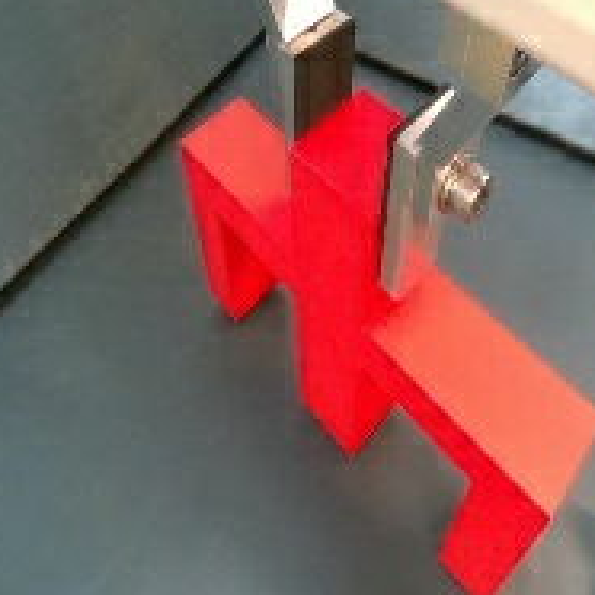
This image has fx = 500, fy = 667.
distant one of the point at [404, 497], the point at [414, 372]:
The point at [404, 497].
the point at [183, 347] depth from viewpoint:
23.4 centimeters.
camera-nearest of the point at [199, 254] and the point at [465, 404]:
The point at [465, 404].
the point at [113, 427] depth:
21.5 centimeters.
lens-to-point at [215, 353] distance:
23.2 centimeters.
